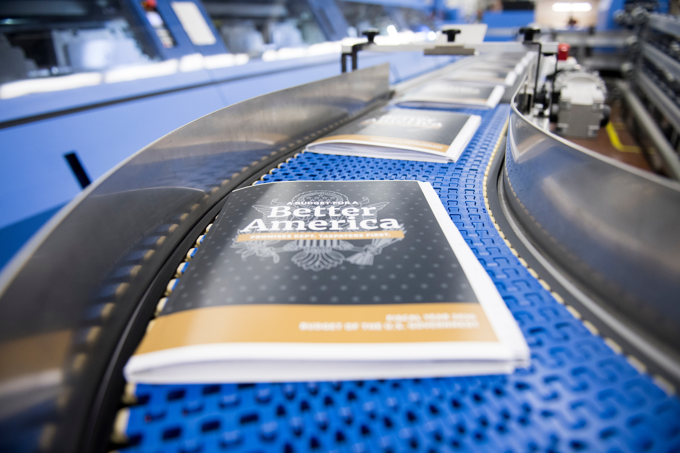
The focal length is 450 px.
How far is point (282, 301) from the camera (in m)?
0.298
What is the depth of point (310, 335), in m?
0.272
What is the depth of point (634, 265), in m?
0.289
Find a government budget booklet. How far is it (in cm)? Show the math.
Pixel: (331, 292)
Edge pixels: (165, 303), (491, 284)
Apparent span = sqrt((491 - 165)^2 + (303 - 284)^2) = 327 px
Actual span ≈ 22.0 cm
Distance from the camera = focal length * actual span / apparent span = 450 * 22.0 / 327 = 30.3 cm
